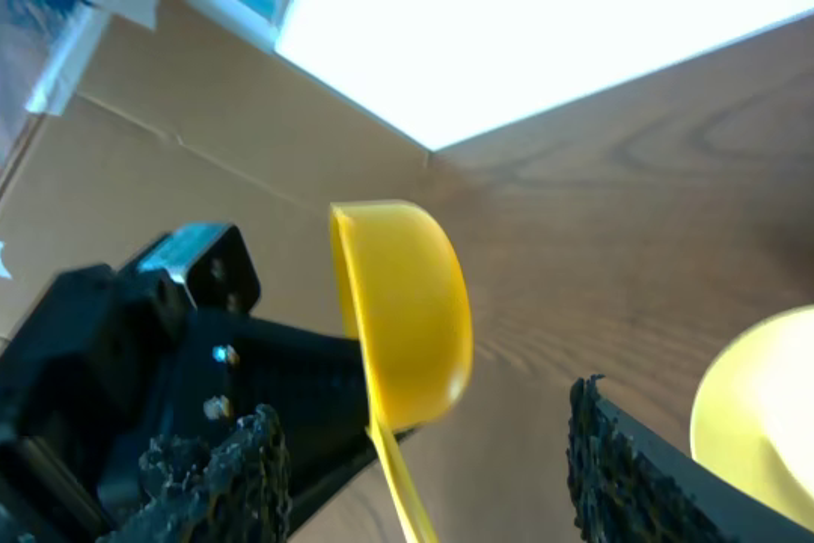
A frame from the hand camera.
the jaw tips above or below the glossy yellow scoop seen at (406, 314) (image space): Below.
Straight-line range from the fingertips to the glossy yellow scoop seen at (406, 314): 3.9 cm.
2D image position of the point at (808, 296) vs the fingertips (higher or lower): Higher.
